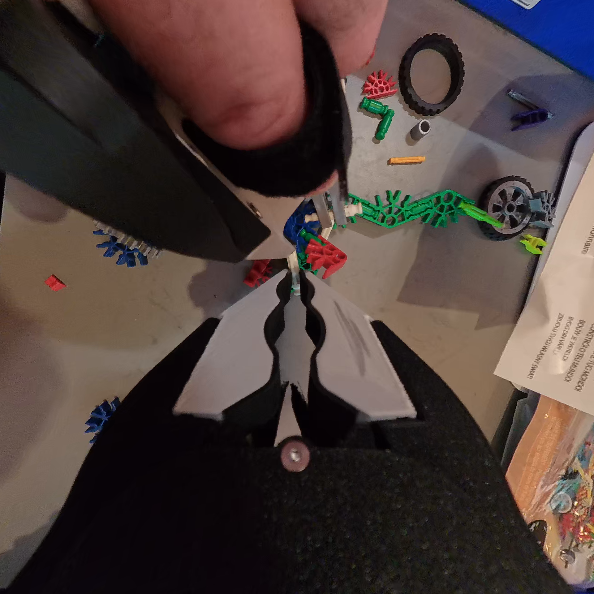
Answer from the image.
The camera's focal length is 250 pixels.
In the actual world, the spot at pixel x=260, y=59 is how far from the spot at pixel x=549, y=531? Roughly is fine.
40 centimeters
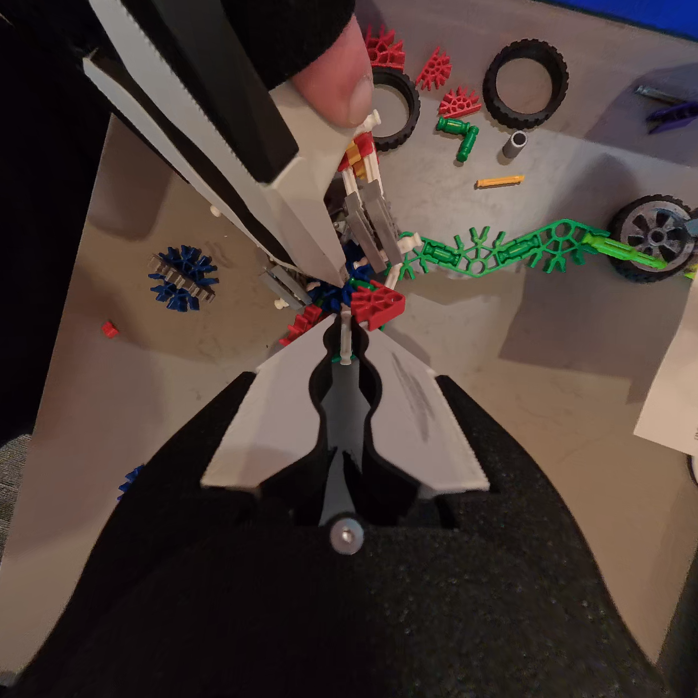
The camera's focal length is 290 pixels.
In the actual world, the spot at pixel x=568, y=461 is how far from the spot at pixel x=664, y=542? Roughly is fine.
7 centimeters
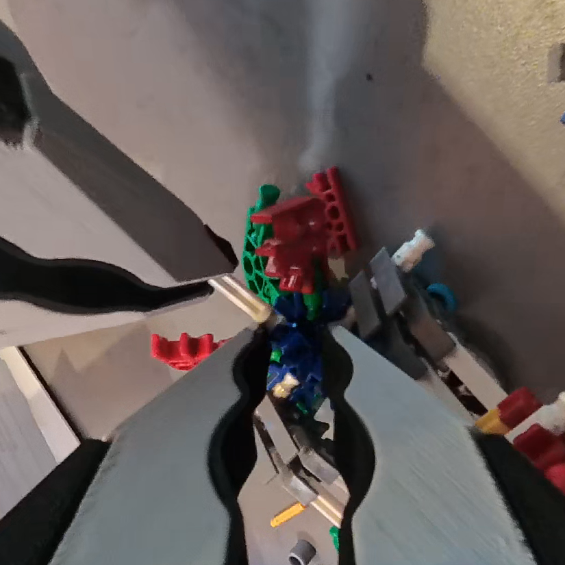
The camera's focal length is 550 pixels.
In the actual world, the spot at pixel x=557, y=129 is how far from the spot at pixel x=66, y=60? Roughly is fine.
16 centimeters
